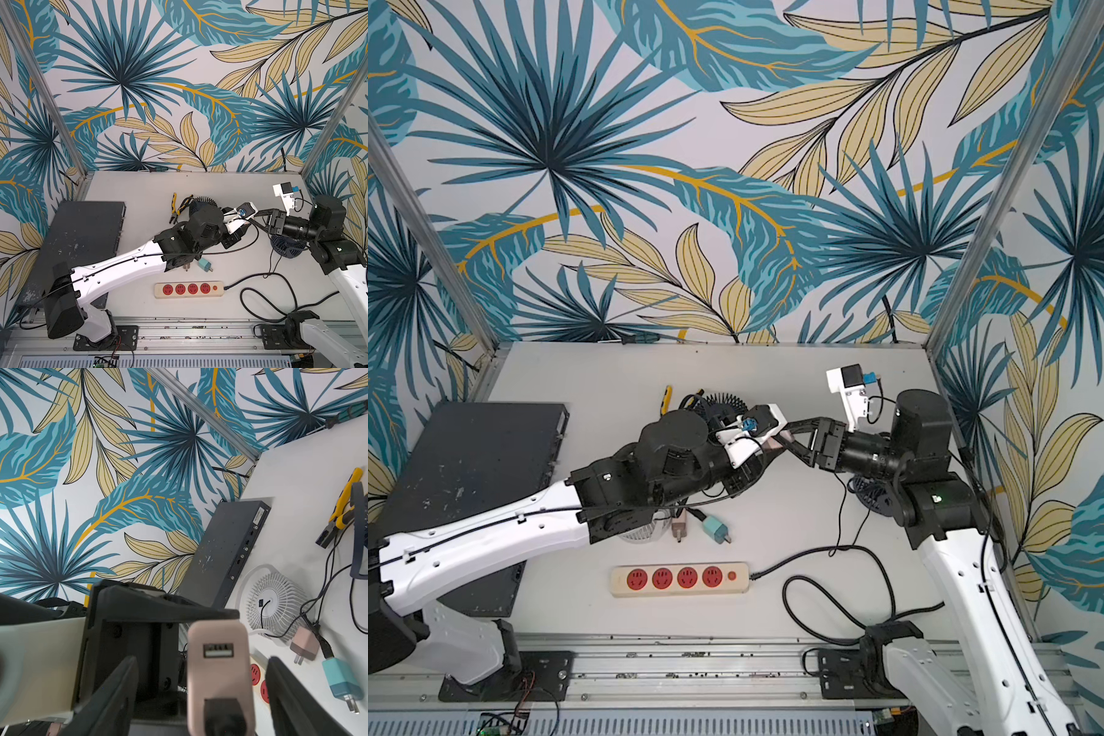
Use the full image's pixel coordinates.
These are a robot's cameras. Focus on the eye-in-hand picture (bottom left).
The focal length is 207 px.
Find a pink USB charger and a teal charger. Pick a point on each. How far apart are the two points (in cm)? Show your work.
Pink USB charger: at (216, 670), depth: about 8.1 cm
Teal charger: at (340, 682), depth: about 29.4 cm
Offset across the image: about 23.4 cm
Depth offset = 29.4 - 8.1 = 21.3 cm
Straight-line distance = sqrt(offset across the image^2 + depth offset^2) = sqrt(23.4^2 + 21.3^2) = 31.6 cm
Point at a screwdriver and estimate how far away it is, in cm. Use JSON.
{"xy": [350, 414], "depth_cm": 51.0}
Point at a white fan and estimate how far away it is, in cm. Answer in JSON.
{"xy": [272, 604], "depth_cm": 41.7}
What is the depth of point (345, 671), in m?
0.302
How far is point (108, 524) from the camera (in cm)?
74.6
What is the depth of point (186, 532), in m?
0.869
